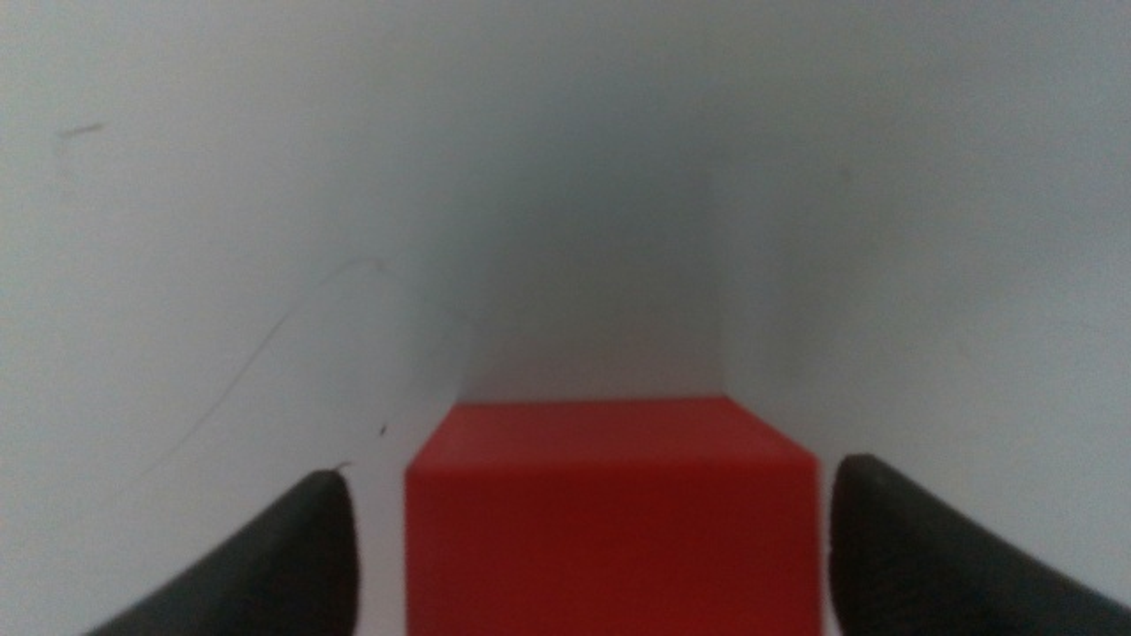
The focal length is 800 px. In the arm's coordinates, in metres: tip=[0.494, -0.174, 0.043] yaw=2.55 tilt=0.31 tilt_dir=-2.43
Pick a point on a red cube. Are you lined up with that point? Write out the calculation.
Red cube: at (610, 518)
Where the gripper would land: (591, 526)
Error right in the image ≈ 0.001 m
Error up in the image ≈ 0.004 m
Image right, in the arm's axes = (cos(yaw), sin(yaw)) = (cos(2.55), sin(2.55)) = (-0.830, 0.558)
Image up, in the arm's axes = (-sin(yaw), cos(yaw)) = (-0.558, -0.830)
Move = error right × image right + error up × image up = 0.001 × (-0.830, 0.558) + 0.004 × (-0.558, -0.830) = (-0.003, -0.003) m
Goal = tip + move = (0.494, -0.174) + (-0.003, -0.003) = (0.491, -0.177) m
Distance to move = √((-0.003)² + (-0.003)²) = 0.004 m
Lined up (within 0.02 m)? 0.004 < 0.02, so yes
